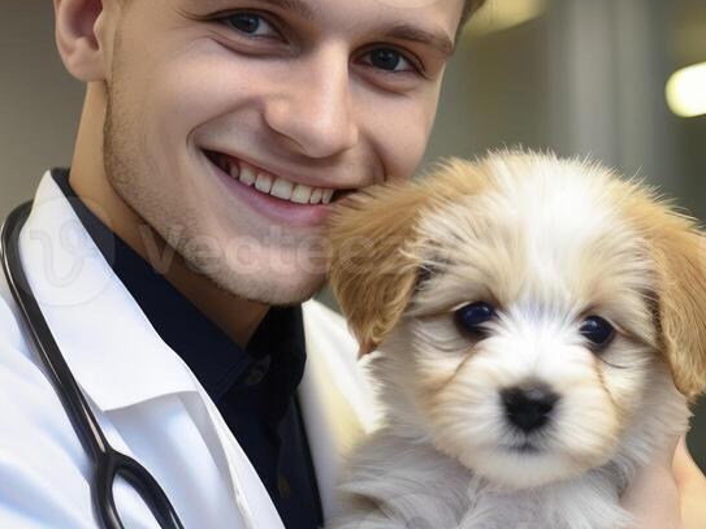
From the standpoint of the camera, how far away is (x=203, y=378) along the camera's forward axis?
167 centimetres

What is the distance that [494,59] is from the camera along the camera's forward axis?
588 cm

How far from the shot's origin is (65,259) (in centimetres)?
159

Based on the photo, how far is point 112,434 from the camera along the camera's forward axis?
1434mm

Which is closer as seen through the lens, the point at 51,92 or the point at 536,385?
the point at 536,385

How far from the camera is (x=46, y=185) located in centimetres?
171

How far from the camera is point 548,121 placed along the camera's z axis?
541 cm

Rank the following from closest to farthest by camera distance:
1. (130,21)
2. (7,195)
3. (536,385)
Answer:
(536,385)
(130,21)
(7,195)

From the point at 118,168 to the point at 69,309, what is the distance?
0.61 ft

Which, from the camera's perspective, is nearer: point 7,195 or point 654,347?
point 654,347

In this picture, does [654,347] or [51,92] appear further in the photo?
[51,92]

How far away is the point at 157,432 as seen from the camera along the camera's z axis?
1.48 meters

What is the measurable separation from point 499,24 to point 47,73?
1.85 m

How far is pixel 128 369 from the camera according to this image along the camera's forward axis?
147cm

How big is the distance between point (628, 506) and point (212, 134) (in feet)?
1.83

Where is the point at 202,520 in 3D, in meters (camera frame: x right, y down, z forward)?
(-0.14, 0.24, 1.47)

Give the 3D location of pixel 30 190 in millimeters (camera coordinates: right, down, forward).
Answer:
(-1265, -291, 6226)

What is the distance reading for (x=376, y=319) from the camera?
1.49 metres

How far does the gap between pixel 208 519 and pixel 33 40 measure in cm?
512

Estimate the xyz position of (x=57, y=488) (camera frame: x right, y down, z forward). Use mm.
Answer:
(-245, 187, 1312)

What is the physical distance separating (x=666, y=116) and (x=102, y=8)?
11.6 ft

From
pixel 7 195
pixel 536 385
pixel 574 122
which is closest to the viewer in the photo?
pixel 536 385

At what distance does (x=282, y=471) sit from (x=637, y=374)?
44cm
